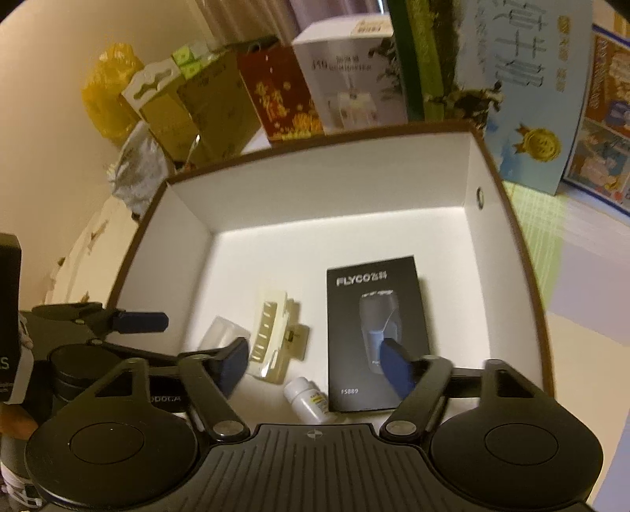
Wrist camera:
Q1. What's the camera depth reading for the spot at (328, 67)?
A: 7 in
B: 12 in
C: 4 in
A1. B

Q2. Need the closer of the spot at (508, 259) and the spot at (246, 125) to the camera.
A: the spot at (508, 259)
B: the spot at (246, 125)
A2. A

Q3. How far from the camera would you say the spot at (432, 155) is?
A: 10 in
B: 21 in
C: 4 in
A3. A

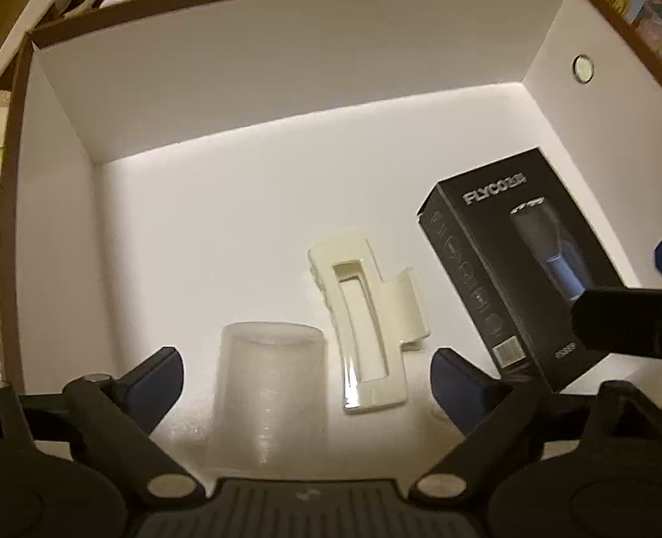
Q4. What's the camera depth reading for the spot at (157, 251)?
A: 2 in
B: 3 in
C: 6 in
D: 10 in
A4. D

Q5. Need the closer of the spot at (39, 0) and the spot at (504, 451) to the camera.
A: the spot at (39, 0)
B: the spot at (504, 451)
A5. B

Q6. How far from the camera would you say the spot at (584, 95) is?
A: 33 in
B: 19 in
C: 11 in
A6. C

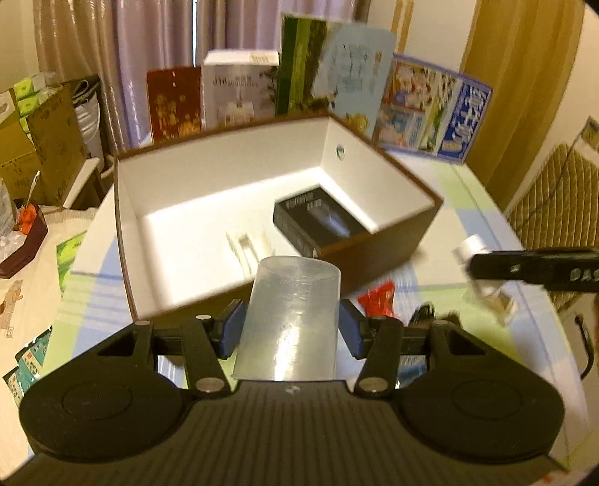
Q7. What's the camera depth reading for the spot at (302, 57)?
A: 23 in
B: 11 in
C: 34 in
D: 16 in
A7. D

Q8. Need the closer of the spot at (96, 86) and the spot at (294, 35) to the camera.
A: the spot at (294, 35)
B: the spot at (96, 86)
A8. A

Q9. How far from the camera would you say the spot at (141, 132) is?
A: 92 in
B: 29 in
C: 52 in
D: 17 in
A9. C

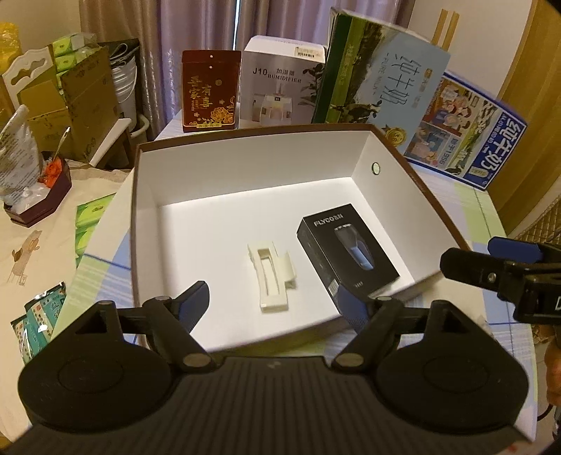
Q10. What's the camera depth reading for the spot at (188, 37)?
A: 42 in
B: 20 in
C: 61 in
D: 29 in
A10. A

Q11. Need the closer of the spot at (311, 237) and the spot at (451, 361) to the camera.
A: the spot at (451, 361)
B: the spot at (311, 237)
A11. A

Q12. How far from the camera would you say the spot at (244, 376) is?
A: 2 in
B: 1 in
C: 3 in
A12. A

